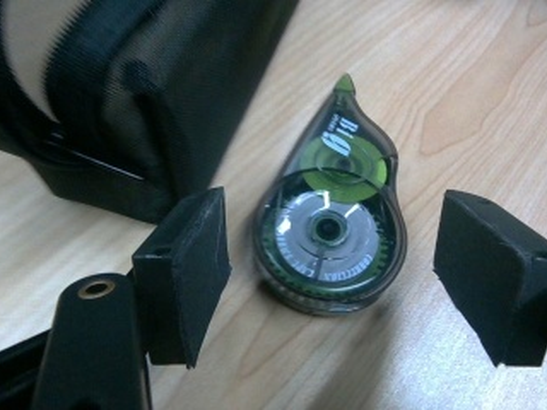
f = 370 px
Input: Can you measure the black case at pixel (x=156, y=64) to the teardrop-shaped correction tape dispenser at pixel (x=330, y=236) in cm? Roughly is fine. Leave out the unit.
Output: 7
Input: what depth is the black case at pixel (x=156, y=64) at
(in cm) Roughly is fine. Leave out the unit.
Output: 9
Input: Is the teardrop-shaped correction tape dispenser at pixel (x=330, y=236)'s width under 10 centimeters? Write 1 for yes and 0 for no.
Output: 1
